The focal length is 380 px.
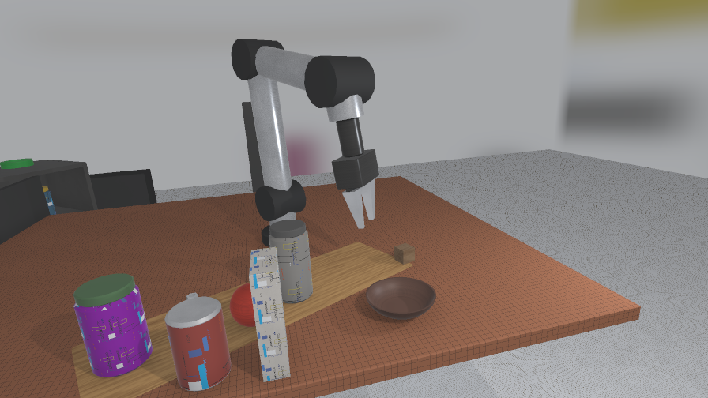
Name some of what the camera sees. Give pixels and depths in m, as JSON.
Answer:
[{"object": "jar", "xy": [112, 324], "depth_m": 0.547}, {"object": "can", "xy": [198, 343], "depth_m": 0.512}, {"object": "box", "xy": [269, 313], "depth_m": 0.519}]

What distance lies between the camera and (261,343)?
0.528 metres

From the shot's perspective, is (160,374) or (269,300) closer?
(269,300)

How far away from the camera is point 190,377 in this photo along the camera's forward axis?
0.524m

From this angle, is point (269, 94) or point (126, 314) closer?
point (126, 314)

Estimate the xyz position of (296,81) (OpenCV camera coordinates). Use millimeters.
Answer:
(-118, -242, 790)

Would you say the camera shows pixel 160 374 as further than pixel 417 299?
No

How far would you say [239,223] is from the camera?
3.995ft

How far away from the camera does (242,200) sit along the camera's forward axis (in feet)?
4.881

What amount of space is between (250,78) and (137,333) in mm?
613

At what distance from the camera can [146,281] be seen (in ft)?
2.840

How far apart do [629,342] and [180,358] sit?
1839 millimetres

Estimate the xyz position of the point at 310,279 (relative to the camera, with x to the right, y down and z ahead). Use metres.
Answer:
(-0.086, 0.159, 0.751)

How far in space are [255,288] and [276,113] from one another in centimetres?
56.7

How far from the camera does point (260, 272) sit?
504mm

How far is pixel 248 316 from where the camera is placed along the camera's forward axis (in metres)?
0.642

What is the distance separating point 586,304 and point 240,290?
617mm

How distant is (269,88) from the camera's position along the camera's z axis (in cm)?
94.2
